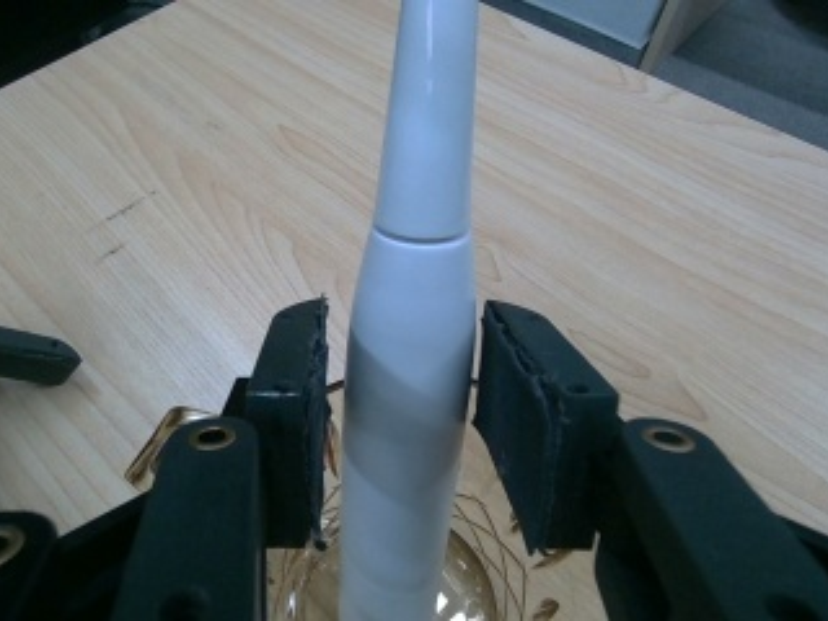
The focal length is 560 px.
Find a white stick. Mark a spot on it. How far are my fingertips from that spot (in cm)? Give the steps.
Where the fingertips would meet: pixel (400, 342), depth ≈ 11.2 cm
White stick: pixel (412, 329), depth ≈ 8.5 cm
Forward = object depth − fingertip depth = 8.5 − 11.2 = -2.7 cm
Right of the fingertips ≈ 0.0 cm
Down from the fingertips ≈ -0.4 cm
Straight-line distance = √(forward² + right² + down²) = √((-2.7)² + 0.0² + (-0.4)²) = 2.7 cm
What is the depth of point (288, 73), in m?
0.35
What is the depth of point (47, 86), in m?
0.35
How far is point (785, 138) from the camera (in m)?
0.30
